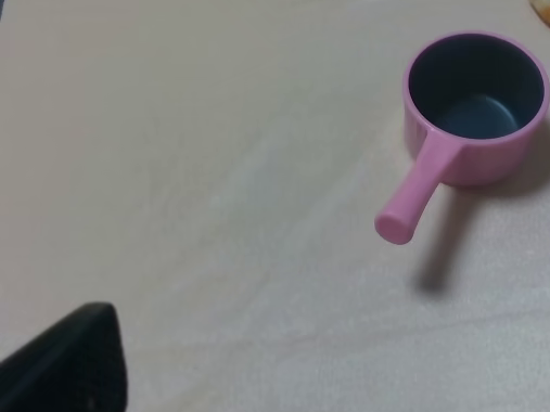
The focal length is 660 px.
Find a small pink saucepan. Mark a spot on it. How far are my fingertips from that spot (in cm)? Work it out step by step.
Where the fingertips would meet: at (370, 343), depth ≈ 12.4 cm
Small pink saucepan: at (475, 89), depth ≈ 44.5 cm
Ahead = object depth − fingertip depth = 44.5 − 12.4 = 32.1 cm
Right of the fingertips ≈ 8.0 cm
Down from the fingertips ≈ -9.3 cm
Distance = √(ahead² + right² + down²) = √(32.1² + 8.0² + (-9.3)²) = 34.4 cm
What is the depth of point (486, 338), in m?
0.367
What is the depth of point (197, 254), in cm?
39.5
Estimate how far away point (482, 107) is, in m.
0.445
